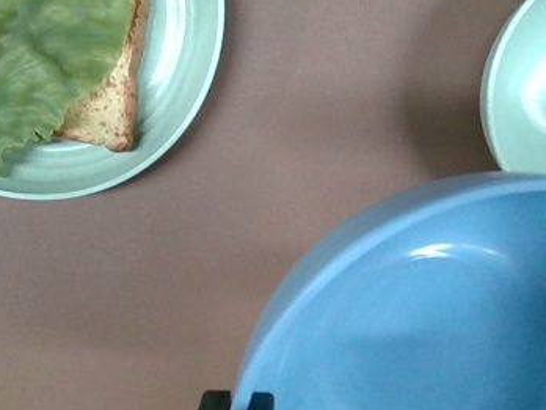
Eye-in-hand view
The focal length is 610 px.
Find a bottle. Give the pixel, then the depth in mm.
not in view

I need to know: is the spot at column 214, row 113 nearer the camera than the spot at column 313, row 255 is?
no

If I'm looking through this camera, how far away is the blue bowl at column 521, row 368 in mm?
approx. 190 mm

